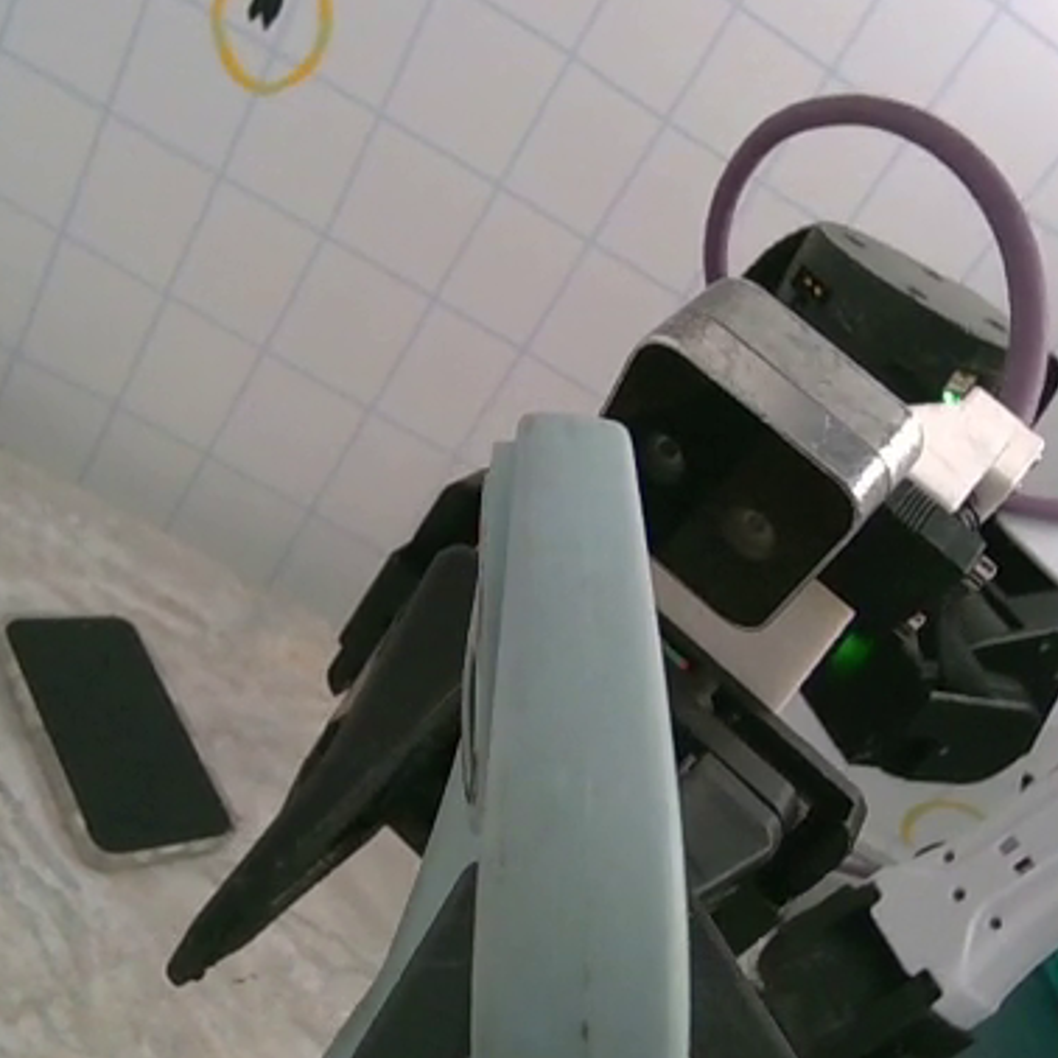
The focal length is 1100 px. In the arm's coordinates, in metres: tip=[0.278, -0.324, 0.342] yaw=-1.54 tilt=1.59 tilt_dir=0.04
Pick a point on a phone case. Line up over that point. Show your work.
Phone case: at (561, 785)
Going straight down, the gripper lands: below the picture
Gap right in the picture: about -0.013 m
Gap up in the picture: about -0.013 m (measured parallel to the ground, though from here the point appears above the landing spot)
Picture right, in the arm's axes = (cos(yaw), sin(yaw)) = (cos(-1.54), sin(-1.54)) = (0.031, -1.000)
Picture up, in the arm's axes = (-sin(yaw), cos(yaw)) = (1.000, 0.031)
Move = gap right * picture right + gap up * picture up = -0.013 * (0.031, -1.000) + (-0.013) * (1.000, 0.031) = (-0.013, 0.013) m
Goal = tip + move = (0.278, -0.324) + (-0.013, 0.013) = (0.265, -0.311) m
Length of the move = sqrt((-0.013)^2 + 0.013^2) = 0.018 m
Already lined up (within 0.02 m)? 0.018 < 0.02, so yes
